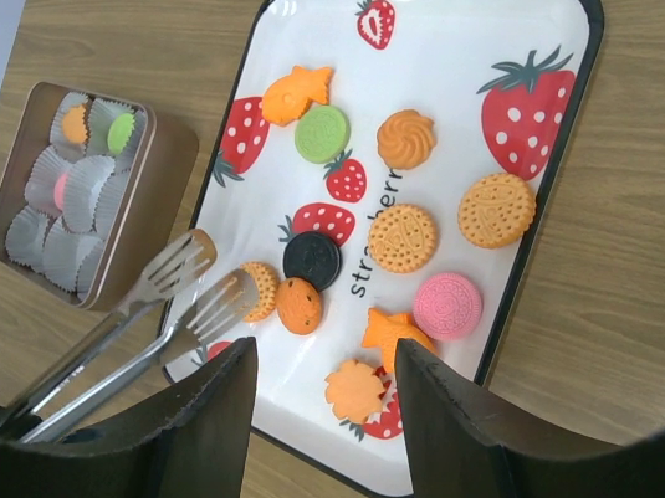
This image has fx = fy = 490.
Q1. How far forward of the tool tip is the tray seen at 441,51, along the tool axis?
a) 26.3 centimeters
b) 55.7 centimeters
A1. a)

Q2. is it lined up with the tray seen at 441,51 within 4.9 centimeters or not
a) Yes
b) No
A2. b)

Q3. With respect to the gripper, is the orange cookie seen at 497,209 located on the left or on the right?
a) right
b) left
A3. a)

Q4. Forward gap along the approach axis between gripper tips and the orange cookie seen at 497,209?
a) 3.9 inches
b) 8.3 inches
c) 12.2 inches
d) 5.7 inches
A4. d)

